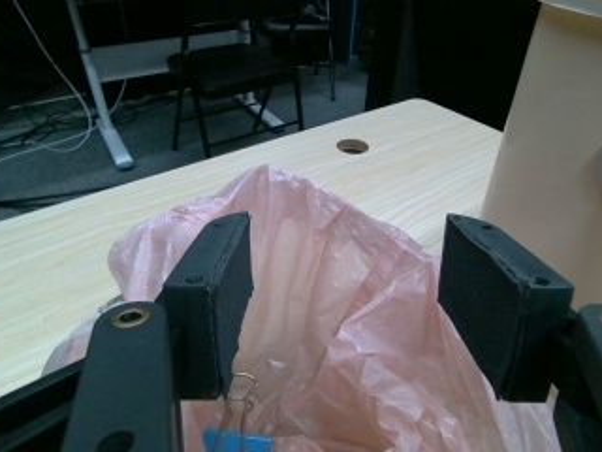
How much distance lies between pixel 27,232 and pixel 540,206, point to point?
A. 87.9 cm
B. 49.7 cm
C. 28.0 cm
B.
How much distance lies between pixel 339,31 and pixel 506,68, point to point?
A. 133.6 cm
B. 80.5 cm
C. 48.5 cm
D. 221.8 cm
A.
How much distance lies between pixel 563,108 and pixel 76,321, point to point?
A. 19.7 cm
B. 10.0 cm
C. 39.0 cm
C.
